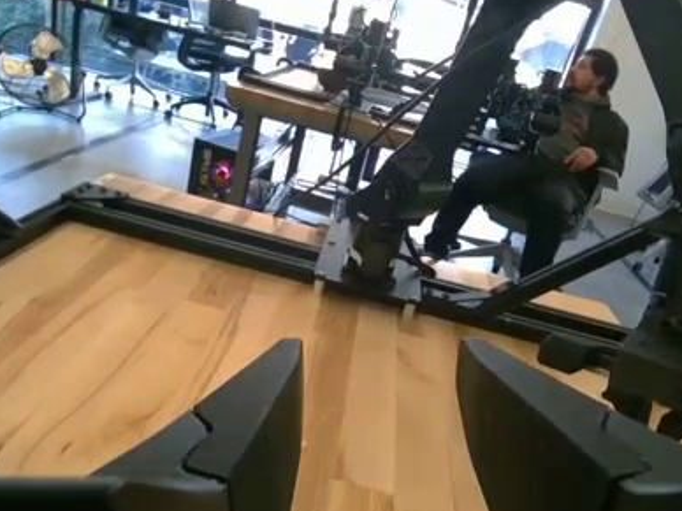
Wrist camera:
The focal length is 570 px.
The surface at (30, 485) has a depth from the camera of 3 cm.
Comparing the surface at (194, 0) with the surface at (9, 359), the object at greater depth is the surface at (194, 0).
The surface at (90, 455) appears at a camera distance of 37 cm.
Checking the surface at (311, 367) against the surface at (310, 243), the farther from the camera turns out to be the surface at (310, 243).
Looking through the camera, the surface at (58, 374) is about 44 cm away.
